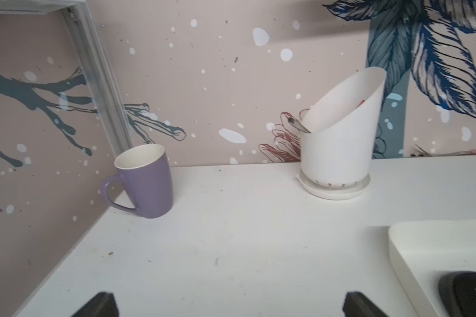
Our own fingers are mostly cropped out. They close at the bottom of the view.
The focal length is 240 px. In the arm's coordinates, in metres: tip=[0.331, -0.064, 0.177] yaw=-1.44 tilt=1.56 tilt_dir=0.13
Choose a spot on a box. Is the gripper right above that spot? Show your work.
Box: at (414, 238)
Spot straight below the gripper: below the image
Error right in the image ≈ 0.206 m
Error up in the image ≈ 0.161 m
Image right, in the arm's axes = (cos(yaw), sin(yaw)) = (cos(-1.44), sin(-1.44)) = (0.130, -0.991)
Image up, in the arm's axes = (-sin(yaw), cos(yaw)) = (0.991, 0.130)
Move = error right × image right + error up × image up = 0.206 × (0.130, -0.991) + 0.161 × (0.991, 0.130) = (0.186, -0.183) m
New position = tip + move = (0.331, -0.064) + (0.186, -0.183) = (0.517, -0.247) m
Distance to move = √(0.186² + (-0.183)²) = 0.261 m
Lined up (within 0.02 m)? 0.261 ≥ 0.02, so no
